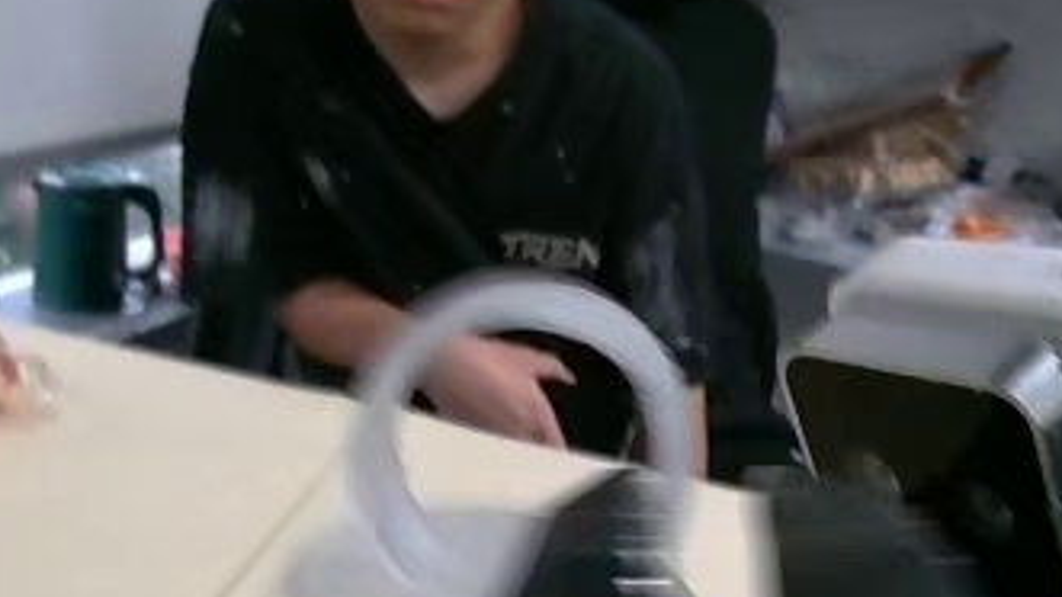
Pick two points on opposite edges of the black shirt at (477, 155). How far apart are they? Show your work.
True size ≈ 40.3 cm
Edge pixels: (189, 108), (695, 192)
Size in the image = √((695 − 189)² + (192 − 108)²) = 513 px
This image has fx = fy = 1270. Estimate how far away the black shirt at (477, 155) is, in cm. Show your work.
Depth = focal length × true size ÷ size in the image = 1270 × 40.3 ÷ 513 = 99.8 cm
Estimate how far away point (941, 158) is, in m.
1.52
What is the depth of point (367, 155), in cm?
95.9
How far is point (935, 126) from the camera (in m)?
1.53
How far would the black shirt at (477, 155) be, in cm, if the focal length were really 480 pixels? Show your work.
Depth = focal length × true size ÷ size in the image = 480 × 40.3 ÷ 513 = 37.7 cm
